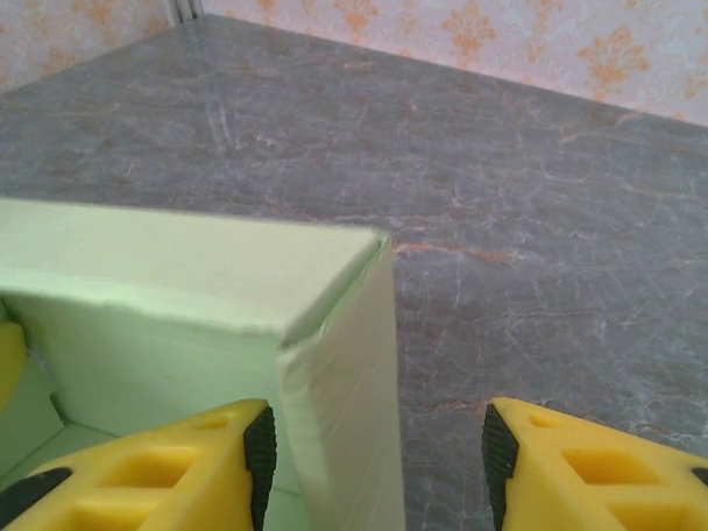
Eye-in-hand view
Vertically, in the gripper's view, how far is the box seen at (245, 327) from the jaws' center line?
up by 3.1 cm

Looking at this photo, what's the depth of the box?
7.0 cm

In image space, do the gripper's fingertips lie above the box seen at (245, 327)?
no

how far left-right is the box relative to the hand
left by 2.1 cm

